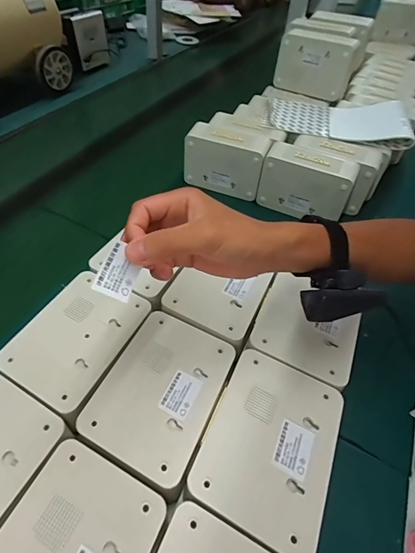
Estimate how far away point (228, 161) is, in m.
0.592
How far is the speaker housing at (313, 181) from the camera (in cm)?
57.6
